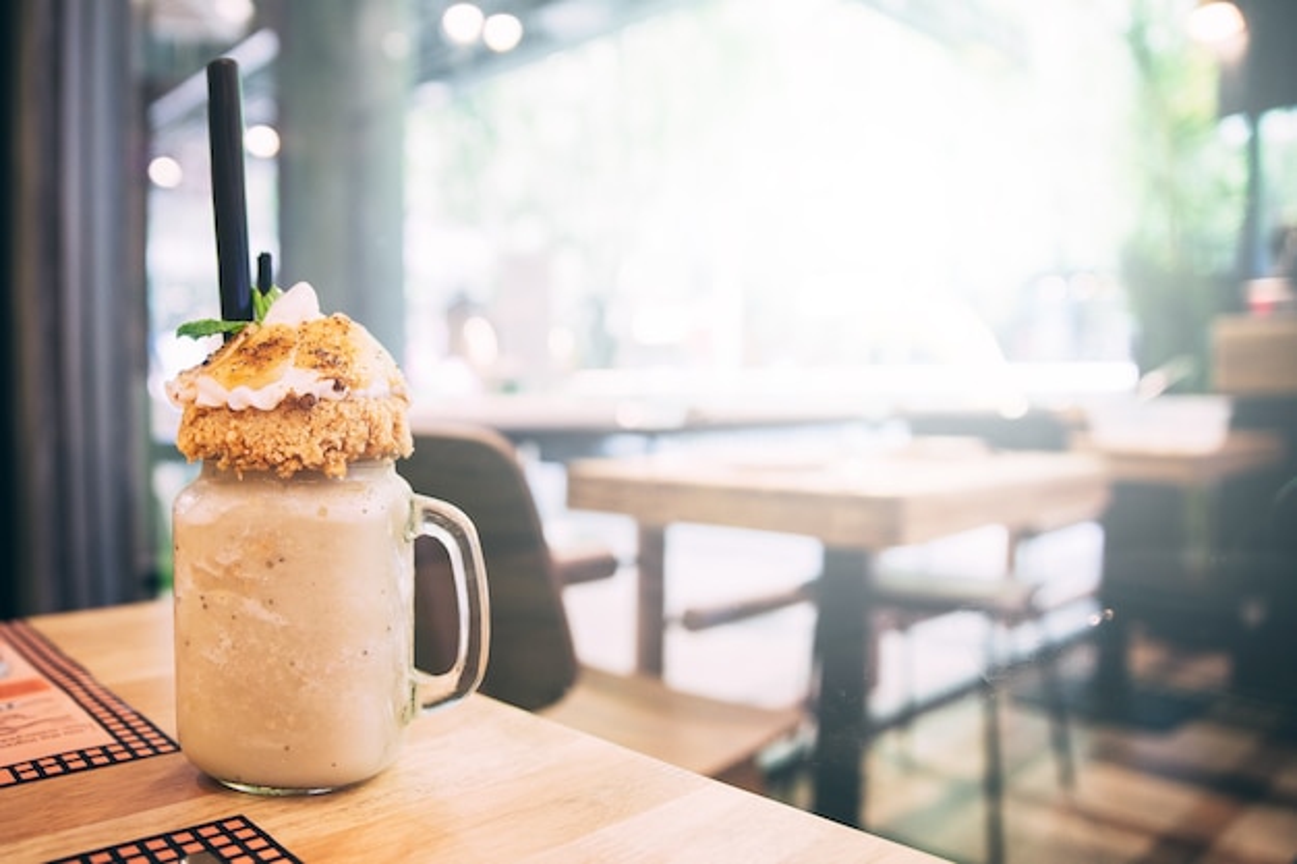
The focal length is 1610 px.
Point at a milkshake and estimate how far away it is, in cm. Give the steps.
Location: (305, 558)
Opposite edges: (297, 289), (309, 790)
Size in the image = √((309 − 297)² + (790 − 289)²) = 501 px
Real size ≈ 16.8 cm
Distance = focal length × real size / size in the image = 1610 × 16.8 / 501 = 54.0 cm
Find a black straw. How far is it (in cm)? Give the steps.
Location: (228, 189)
Opposite edges: (220, 59), (237, 320)
Size in the image = √((237 − 220)² + (320 − 59)²) = 262 px
Real size ≈ 9.3 cm
Distance = focal length × real size / size in the image = 1610 × 9.3 / 262 = 57.1 cm
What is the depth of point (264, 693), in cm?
53.3
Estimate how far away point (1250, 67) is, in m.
0.84
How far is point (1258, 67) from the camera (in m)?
0.83
